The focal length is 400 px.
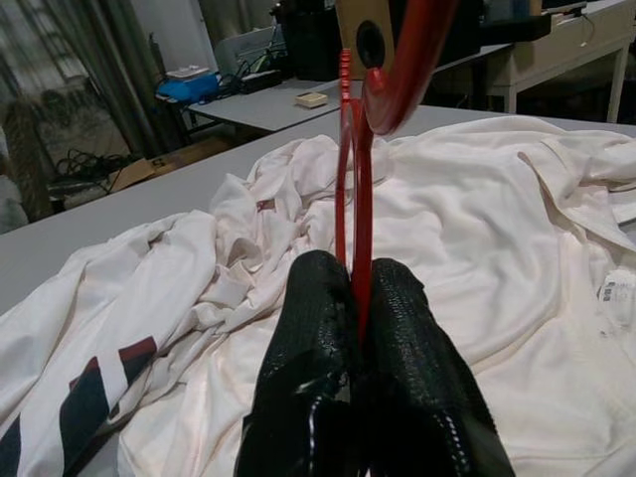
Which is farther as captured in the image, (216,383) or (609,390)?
(216,383)

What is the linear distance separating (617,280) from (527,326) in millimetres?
69

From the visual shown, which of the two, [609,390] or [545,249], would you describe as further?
[545,249]

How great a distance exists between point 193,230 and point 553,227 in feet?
0.936

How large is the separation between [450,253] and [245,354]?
0.539 ft

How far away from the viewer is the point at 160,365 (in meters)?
0.247

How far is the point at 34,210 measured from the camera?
119.4cm

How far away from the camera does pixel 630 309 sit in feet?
0.735

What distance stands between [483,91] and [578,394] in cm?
103.3

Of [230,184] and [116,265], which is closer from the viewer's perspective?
[116,265]

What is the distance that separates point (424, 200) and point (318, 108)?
57.2cm

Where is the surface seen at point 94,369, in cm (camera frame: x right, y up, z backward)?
(-13.4, -7.9, -24.4)

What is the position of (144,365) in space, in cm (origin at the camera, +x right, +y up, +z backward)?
(-10.4, -7.7, -24.4)

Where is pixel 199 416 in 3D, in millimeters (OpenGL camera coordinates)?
(-63, -96, -216)

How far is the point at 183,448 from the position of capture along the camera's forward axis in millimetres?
202

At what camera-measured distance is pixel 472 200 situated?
1.050 feet

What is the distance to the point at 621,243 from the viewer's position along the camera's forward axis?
263 mm

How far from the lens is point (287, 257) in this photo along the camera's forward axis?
312 millimetres

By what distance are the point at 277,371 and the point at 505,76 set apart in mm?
1150

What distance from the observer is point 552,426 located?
179 mm

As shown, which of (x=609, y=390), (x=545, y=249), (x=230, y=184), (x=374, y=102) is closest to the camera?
(x=374, y=102)

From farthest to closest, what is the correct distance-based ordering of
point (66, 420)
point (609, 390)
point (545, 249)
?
point (545, 249)
point (66, 420)
point (609, 390)

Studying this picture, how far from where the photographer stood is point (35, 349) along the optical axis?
261 mm
